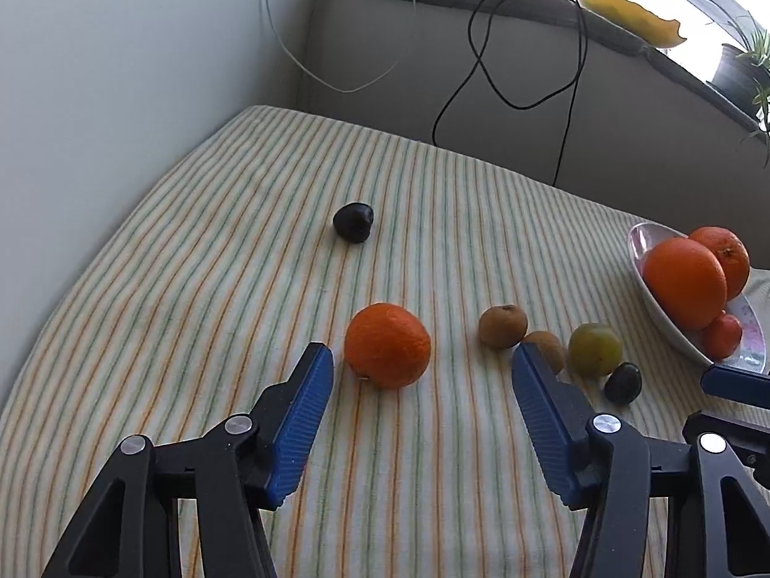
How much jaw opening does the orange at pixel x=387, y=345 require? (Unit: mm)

38 millimetres

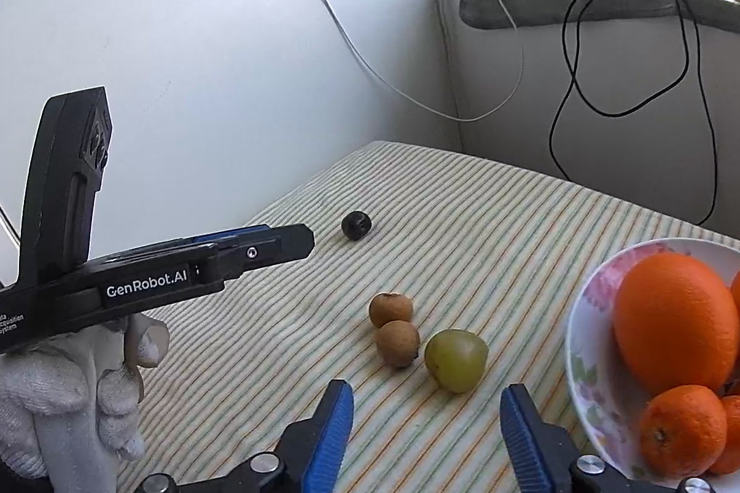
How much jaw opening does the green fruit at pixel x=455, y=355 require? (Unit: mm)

33 millimetres

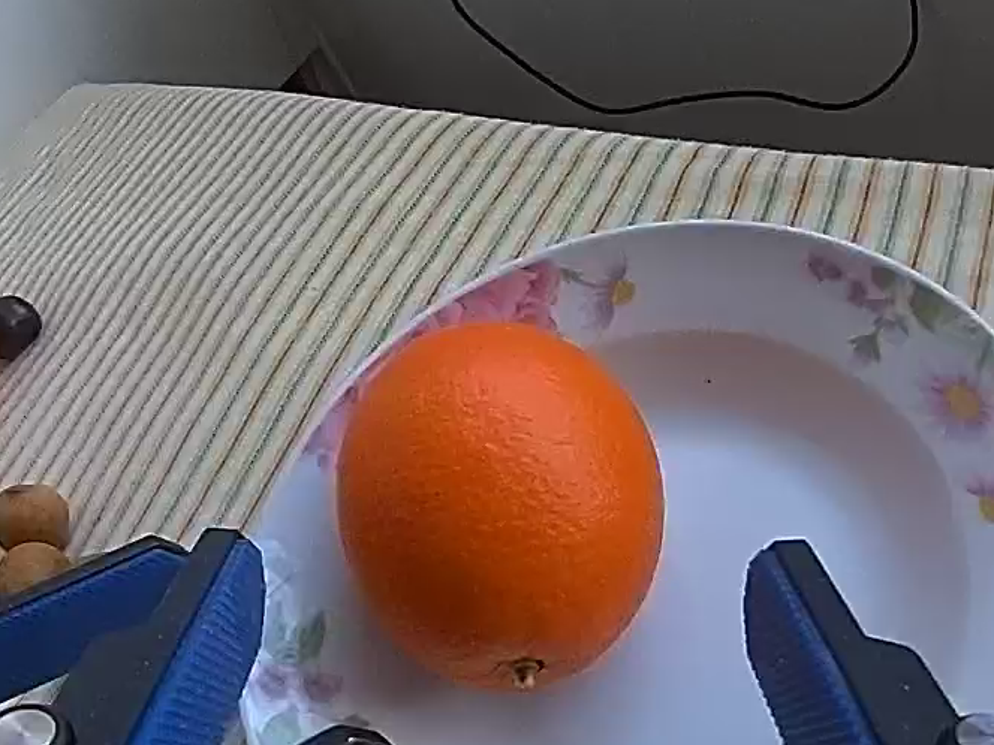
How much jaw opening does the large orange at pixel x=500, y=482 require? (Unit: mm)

62 millimetres

